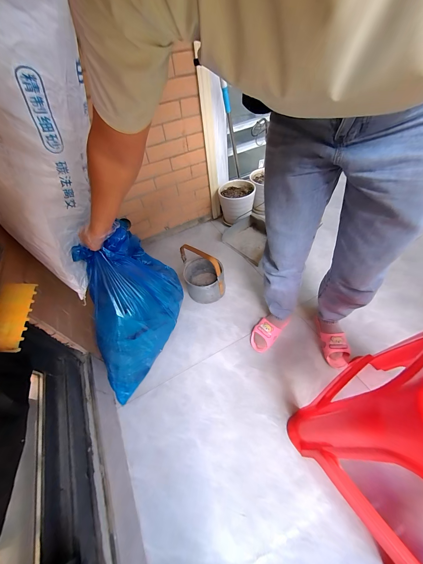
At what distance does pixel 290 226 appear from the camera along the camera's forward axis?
0.506m

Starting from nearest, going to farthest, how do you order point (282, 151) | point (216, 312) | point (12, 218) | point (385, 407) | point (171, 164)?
point (385, 407)
point (282, 151)
point (12, 218)
point (216, 312)
point (171, 164)

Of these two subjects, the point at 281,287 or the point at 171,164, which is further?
the point at 171,164

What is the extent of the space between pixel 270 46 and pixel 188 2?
0.069 metres

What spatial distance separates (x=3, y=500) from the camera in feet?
0.927

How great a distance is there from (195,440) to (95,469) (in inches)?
10.78

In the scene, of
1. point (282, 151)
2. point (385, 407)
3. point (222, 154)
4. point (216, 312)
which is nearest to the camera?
point (385, 407)

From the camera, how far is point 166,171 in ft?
3.501

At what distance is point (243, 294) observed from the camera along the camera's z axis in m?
0.999

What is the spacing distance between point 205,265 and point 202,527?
0.864m

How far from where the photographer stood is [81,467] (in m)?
0.517

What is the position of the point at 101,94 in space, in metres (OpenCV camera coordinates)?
(-0.127, -0.217, 0.243)

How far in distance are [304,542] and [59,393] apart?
2.425ft

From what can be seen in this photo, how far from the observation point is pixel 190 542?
52.0 cm

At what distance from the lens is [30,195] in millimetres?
471

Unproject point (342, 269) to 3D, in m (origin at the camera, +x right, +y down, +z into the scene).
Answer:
(0.335, -0.032, 0.538)

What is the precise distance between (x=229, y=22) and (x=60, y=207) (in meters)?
0.529

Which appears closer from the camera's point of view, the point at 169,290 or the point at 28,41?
the point at 28,41

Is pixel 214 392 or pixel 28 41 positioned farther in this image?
pixel 214 392

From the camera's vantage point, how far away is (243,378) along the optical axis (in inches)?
29.88

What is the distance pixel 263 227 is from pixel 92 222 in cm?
100.5

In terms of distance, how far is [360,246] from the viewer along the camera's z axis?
46.7 centimetres

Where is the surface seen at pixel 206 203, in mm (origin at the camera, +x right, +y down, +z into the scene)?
(-32, -485, 1290)
